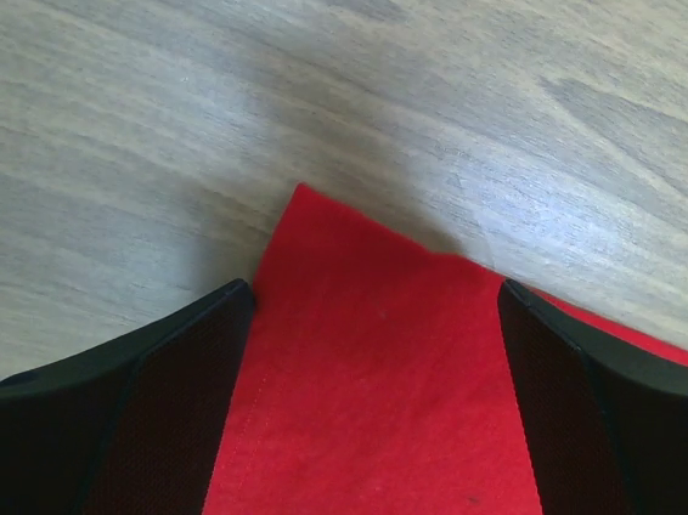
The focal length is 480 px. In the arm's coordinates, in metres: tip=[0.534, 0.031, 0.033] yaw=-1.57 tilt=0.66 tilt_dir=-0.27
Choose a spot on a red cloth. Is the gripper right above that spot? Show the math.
Red cloth: pixel (373, 408)
Spot straight below the gripper: (367, 278)
Error right in the image ≈ 0.002 m
Error up in the image ≈ -0.051 m
Image right, in the arm's axes = (cos(yaw), sin(yaw)) = (cos(-1.57), sin(-1.57)) = (0.001, -1.000)
Image up, in the arm's axes = (-sin(yaw), cos(yaw)) = (1.000, 0.001)
Move = error right × image right + error up × image up = 0.002 × (0.001, -1.000) + (-0.051) × (1.000, 0.001) = (-0.051, -0.002) m
New position = tip + move = (0.534, 0.031) + (-0.051, -0.002) = (0.483, 0.029) m
Distance to move = √((-0.051)² + (-0.002)²) = 0.051 m
Lined up (within 0.02 m)? 0.051 ≥ 0.02, so no
